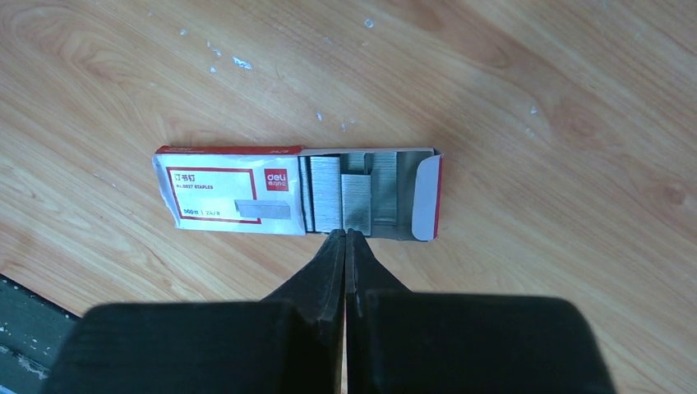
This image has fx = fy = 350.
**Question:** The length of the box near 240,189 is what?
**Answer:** 12 cm.

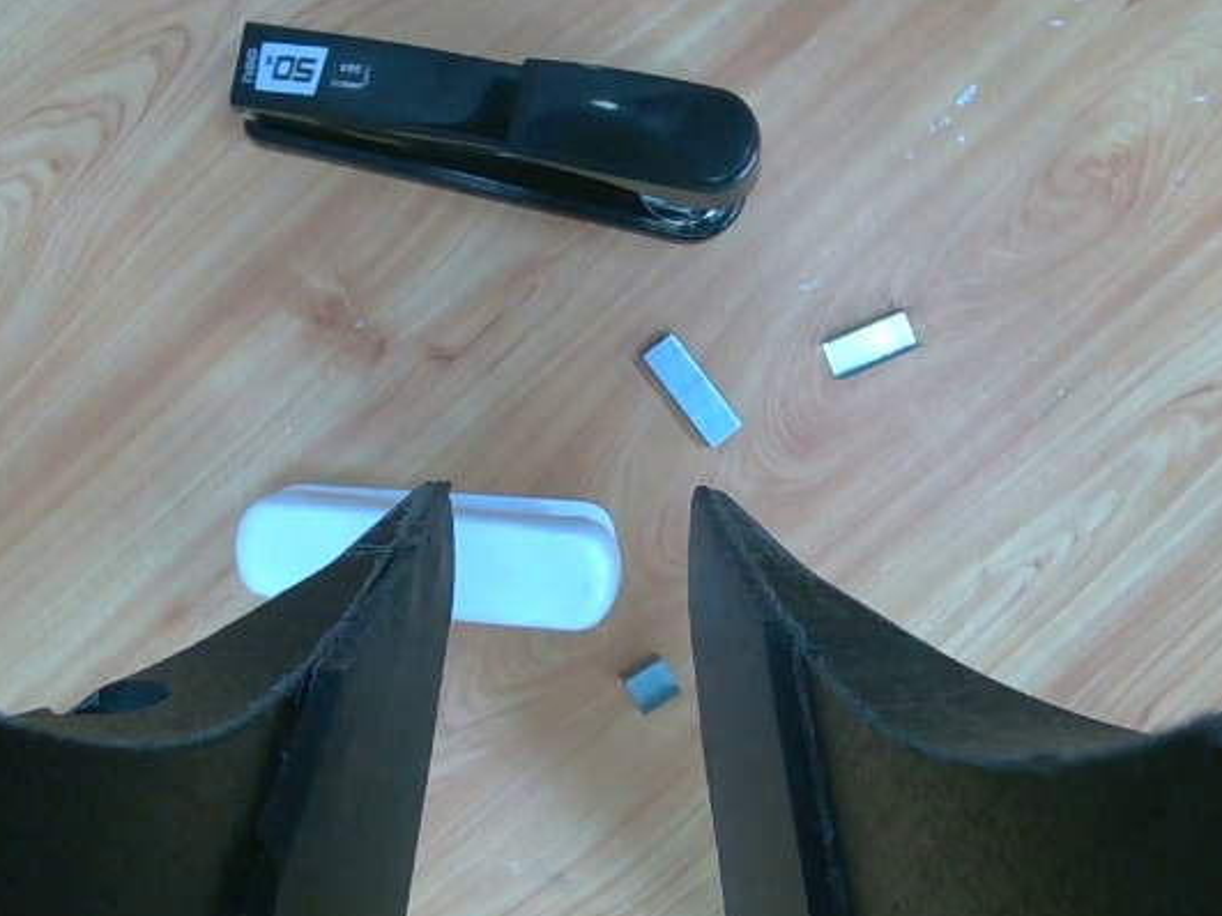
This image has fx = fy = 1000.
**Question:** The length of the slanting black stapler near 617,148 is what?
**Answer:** 14 cm.

